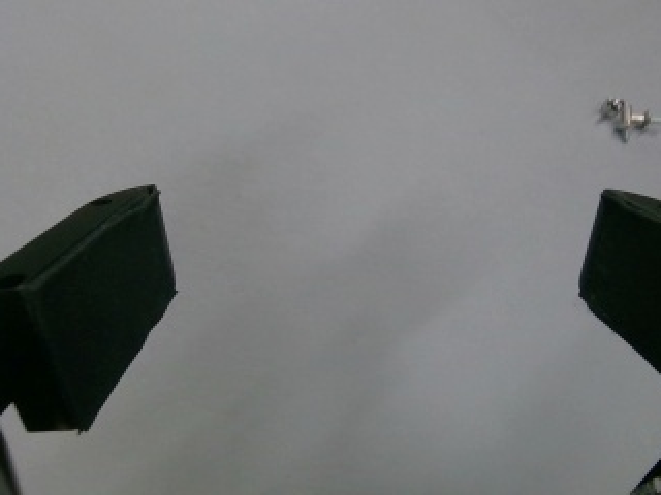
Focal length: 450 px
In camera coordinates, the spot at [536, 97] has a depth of 0.230 meters.
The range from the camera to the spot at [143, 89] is 0.217 meters.
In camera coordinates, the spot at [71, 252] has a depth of 0.066 meters.
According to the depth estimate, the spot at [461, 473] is 0.153 meters from the camera.
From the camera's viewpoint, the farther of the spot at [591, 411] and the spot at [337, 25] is the spot at [337, 25].
